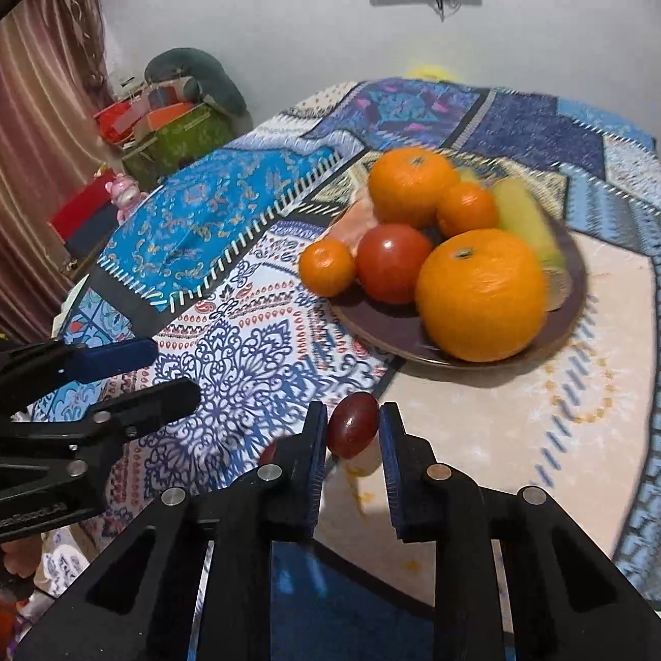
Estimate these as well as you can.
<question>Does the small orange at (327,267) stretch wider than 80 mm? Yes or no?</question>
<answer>No</answer>
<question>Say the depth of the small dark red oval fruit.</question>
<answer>111 mm</answer>
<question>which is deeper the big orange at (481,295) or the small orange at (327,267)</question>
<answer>The small orange</answer>
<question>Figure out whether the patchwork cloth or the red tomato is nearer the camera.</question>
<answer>The red tomato</answer>
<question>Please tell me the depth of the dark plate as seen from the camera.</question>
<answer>175 mm</answer>
